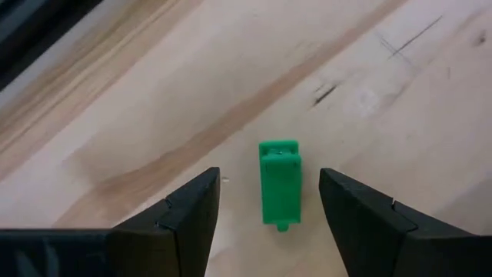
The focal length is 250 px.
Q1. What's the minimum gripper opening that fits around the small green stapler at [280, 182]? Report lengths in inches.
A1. Close to 0.7 inches.

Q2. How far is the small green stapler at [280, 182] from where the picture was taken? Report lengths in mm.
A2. Maybe 110 millimeters.

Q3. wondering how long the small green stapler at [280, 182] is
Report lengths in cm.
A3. It comes to about 4.3 centimeters.

